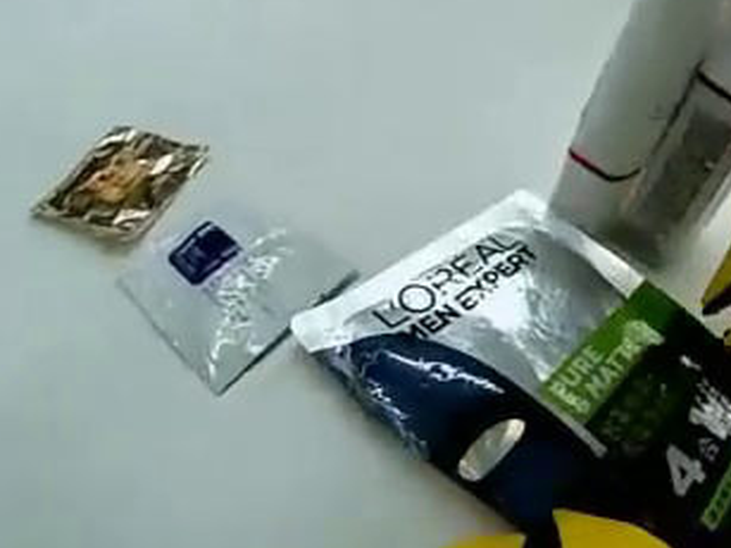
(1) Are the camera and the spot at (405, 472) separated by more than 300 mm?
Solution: Nope
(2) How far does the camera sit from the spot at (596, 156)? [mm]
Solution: ~166 mm
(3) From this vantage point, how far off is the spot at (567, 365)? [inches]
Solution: ~5.7 in
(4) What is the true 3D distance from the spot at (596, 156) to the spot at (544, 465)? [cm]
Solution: ~11.2 cm
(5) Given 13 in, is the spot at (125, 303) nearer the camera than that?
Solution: Yep
